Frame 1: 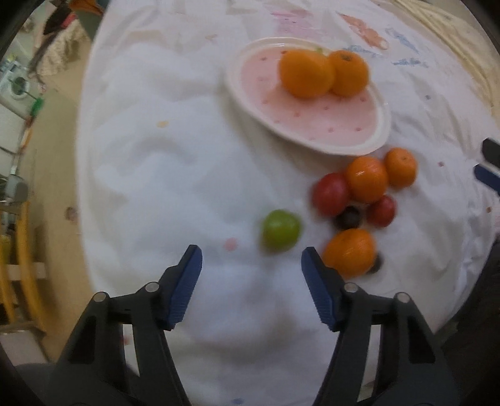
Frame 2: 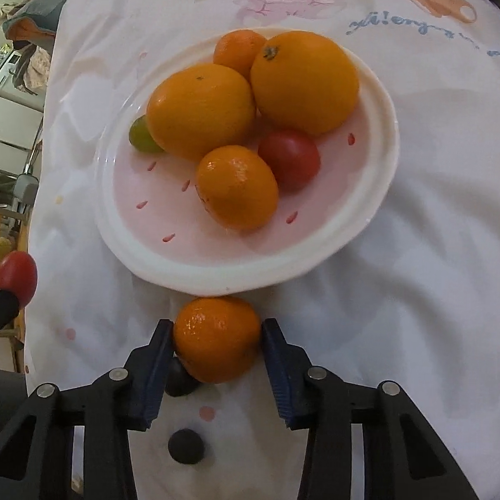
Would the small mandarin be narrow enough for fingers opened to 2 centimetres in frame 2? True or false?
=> false
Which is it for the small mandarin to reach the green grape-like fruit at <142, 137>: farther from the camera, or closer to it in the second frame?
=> farther
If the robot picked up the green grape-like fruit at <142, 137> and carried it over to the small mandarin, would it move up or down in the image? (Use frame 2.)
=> down
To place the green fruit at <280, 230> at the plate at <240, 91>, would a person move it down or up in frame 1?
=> up
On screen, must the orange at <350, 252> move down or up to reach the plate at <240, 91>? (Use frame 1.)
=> up
